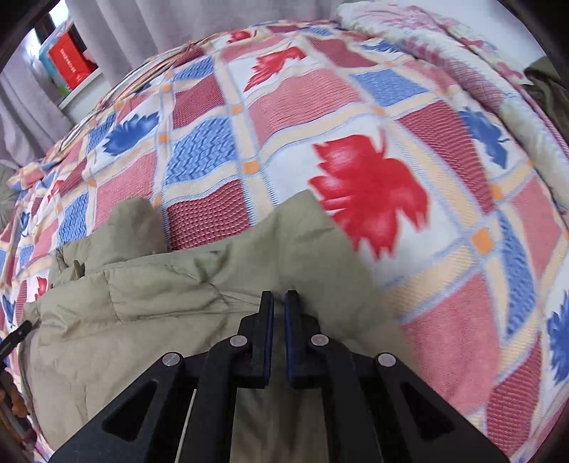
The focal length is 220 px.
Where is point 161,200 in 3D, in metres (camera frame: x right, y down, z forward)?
(-0.139, -0.051, 0.230)

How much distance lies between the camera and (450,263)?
122 millimetres

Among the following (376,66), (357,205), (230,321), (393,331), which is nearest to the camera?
(393,331)

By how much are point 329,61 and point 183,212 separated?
1.058 feet

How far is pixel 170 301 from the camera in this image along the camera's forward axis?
0.123m

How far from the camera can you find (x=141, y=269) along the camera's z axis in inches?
4.82

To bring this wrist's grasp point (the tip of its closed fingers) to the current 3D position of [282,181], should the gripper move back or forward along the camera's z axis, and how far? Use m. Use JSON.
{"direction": "forward", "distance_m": 0.070}

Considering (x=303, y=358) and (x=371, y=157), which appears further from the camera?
(x=371, y=157)

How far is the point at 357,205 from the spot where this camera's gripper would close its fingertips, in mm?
97

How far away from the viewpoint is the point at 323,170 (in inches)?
7.30

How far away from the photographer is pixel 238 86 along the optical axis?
0.290 m

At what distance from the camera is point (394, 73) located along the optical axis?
0.763 ft

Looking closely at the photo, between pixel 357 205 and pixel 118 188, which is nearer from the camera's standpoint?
pixel 357 205

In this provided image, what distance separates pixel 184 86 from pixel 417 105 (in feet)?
1.381

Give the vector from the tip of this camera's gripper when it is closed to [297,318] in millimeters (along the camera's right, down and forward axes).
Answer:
(7, -4, -39)

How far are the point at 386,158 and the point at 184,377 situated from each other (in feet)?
0.674

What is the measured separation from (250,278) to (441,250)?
0.137 meters

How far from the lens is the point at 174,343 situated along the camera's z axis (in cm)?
11.1

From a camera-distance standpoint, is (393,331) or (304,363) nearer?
(304,363)

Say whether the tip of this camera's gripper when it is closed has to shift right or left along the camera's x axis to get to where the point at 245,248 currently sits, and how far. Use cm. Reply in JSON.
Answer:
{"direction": "left", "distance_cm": 2.0}

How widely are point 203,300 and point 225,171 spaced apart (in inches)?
6.01

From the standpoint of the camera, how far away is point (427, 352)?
0.106 m

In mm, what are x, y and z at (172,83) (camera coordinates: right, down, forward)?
(-220, -332, 322)

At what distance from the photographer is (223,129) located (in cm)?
25.5

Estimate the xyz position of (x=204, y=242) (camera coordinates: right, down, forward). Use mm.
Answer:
(-70, -1, 200)

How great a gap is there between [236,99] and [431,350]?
0.374 metres

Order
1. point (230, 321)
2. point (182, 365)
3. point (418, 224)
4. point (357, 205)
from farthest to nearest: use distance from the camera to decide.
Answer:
point (357, 205)
point (418, 224)
point (230, 321)
point (182, 365)
